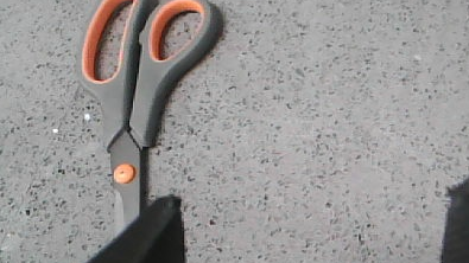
[INFO] sideways alignment to the scissors located at (132, 95): 3.8 in left
